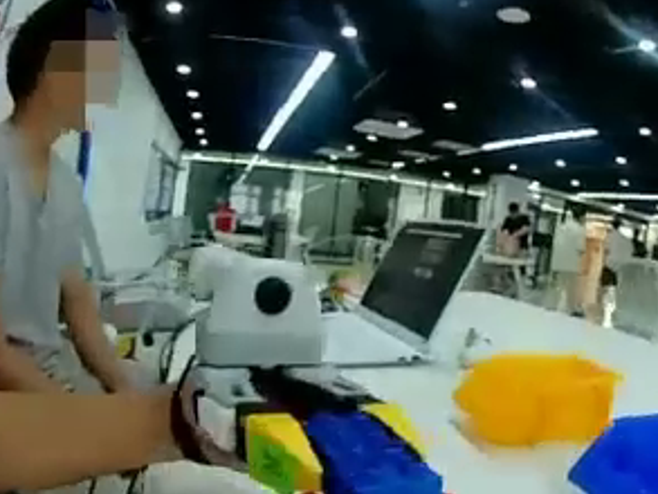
### In terms of depth, which comes first from the camera: the laptop at column 421, row 279 or point column 281, row 194? Answer in a sentence.
Between the laptop at column 421, row 279 and point column 281, row 194, the one that comes first in depth is the laptop at column 421, row 279.

### In terms of depth, which comes first from the camera: the yellow bin at column 533, row 394 or point column 225, row 463? Answer in a sentence.
Between the yellow bin at column 533, row 394 and point column 225, row 463, the one that comes first in depth is point column 225, row 463.

### In terms of depth, which comes first from the camera: point column 183, row 66 or point column 362, row 216? Answer in a sentence.
Between point column 183, row 66 and point column 362, row 216, the one that comes first in depth is point column 183, row 66.

### In terms of depth, which comes first from the camera: point column 371, row 450 or point column 158, row 472? Answer in a sentence.
Between point column 371, row 450 and point column 158, row 472, the one that comes first in depth is point column 371, row 450.

### Estimate depth: point column 317, row 32. Answer in a sentence.
Relative to the camera, point column 317, row 32 sits at a depth of 3959 millimeters.

### I'm wondering how far the laptop at column 421, row 279 is from point column 317, row 32. Reply in plain English.
Straight-line distance, point column 317, row 32 to the laptop at column 421, row 279: 3679 millimeters.

